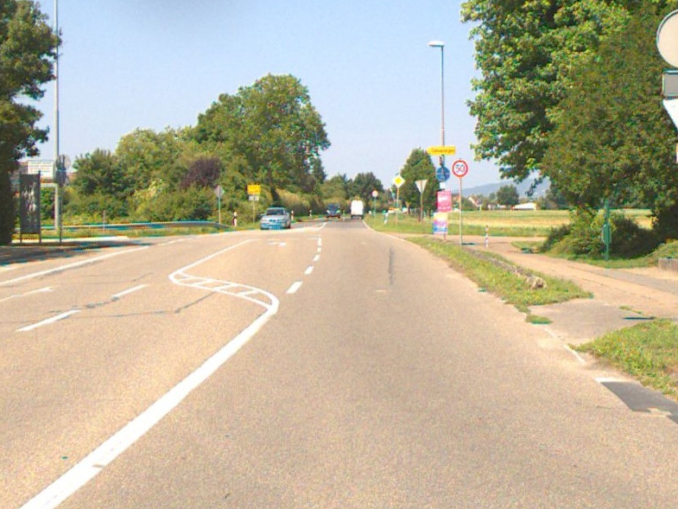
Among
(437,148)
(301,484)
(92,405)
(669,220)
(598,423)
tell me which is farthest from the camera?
(437,148)

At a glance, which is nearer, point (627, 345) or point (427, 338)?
point (627, 345)

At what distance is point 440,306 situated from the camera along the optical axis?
21158 millimetres

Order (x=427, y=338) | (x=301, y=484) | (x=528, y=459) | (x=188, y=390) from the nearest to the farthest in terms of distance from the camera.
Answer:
(x=301, y=484) < (x=528, y=459) < (x=188, y=390) < (x=427, y=338)

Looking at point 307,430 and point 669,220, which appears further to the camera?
point 669,220

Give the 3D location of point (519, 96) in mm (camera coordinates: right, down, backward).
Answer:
(6649, -5539, -50954)

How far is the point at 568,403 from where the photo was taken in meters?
11.4

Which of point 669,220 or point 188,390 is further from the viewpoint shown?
point 669,220

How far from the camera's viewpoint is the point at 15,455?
877 centimetres

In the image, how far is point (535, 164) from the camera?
51.0 metres

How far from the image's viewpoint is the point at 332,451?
28.9 feet

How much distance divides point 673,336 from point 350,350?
3.58 metres

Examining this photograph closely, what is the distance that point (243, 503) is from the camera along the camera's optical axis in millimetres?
7321

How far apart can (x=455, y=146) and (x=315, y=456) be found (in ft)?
165

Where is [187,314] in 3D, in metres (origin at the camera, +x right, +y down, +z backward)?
(-2.11, 0.79, -19.74)

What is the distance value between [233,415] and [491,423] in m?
1.90

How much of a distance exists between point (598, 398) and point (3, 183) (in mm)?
46954

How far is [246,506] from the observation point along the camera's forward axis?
289 inches

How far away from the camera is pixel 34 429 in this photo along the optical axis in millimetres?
9866

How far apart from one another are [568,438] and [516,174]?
153ft

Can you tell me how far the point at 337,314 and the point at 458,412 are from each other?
8.83 metres

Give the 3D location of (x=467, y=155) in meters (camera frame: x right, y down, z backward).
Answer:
(4.48, -3.26, -48.12)

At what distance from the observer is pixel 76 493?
755cm
